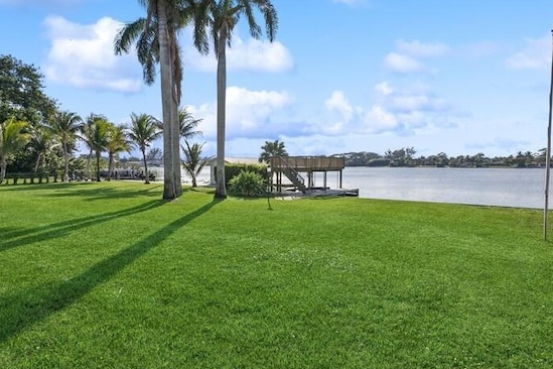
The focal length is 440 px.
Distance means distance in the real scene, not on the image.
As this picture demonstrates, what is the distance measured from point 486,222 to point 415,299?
7941 mm

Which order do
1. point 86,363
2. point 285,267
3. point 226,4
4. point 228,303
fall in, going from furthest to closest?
point 226,4
point 285,267
point 228,303
point 86,363

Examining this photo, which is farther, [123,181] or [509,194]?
[123,181]

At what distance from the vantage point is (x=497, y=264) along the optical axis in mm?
7176

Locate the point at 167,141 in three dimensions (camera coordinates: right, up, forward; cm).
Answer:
(-413, 163, 1655)

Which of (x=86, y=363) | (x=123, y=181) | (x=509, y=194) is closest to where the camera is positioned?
(x=86, y=363)

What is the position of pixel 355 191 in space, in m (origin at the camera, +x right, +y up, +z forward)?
(5.20, -0.43, 28.89)

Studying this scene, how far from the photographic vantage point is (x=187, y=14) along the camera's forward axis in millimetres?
19861

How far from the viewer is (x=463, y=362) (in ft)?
13.0

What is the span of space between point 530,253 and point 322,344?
19.2 feet

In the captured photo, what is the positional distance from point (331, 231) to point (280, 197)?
12210 millimetres

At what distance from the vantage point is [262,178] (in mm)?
23750

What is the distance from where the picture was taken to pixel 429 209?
15.2 metres

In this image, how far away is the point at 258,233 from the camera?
934 cm

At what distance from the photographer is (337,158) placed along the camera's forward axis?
96.3 feet

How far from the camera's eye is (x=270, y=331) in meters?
4.44

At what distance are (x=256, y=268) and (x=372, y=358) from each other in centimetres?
284

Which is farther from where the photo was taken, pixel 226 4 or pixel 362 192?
pixel 362 192

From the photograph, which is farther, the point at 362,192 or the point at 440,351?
the point at 362,192

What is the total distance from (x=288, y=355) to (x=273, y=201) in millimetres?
14439

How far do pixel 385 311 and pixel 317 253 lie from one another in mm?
2650

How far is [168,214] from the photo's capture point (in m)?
12.4

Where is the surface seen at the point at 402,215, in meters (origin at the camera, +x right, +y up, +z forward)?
(3.78, -0.92, 13.13)
